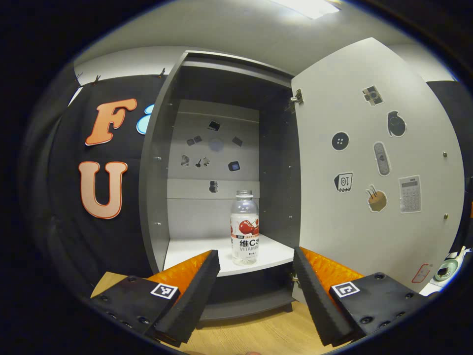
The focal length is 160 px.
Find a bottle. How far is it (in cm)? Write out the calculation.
Pixel: (243, 217)
Edges: (230, 227), (258, 227)
Apparent size = 258 - 230 = 28 px
Real size ≈ 6.6 cm
Distance = focal length · real size / apparent size = 160 · 6.6 / 28 = 37.7 cm
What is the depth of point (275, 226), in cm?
49.3
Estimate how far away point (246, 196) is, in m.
0.365
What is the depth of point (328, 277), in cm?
8.3
